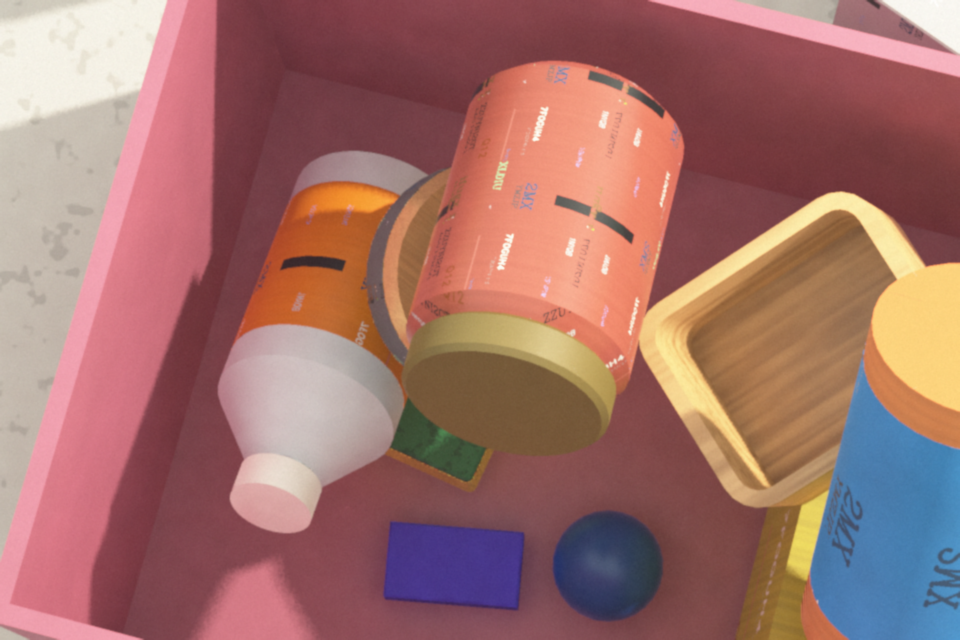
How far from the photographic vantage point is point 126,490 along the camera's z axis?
1.11 meters

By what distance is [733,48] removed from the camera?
3.352 feet

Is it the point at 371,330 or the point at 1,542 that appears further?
the point at 1,542

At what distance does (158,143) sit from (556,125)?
13.7 cm

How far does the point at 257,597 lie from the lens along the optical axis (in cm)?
117.9

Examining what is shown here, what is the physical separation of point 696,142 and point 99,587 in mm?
285

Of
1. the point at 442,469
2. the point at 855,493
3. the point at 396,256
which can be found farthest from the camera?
the point at 442,469

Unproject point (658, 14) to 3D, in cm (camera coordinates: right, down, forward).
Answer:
(6.0, -10.3, 100.6)

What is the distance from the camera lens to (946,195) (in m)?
1.14

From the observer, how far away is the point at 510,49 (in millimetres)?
1098

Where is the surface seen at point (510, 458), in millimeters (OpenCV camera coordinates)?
(12, 55, 1185)

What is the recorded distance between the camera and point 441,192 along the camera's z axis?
1.05 metres

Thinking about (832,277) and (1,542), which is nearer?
(832,277)

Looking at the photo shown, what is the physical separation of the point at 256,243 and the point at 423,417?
11.0 cm

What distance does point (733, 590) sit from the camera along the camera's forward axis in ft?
3.85

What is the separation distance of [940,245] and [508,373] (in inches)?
11.87

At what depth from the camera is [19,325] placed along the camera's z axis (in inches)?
47.50
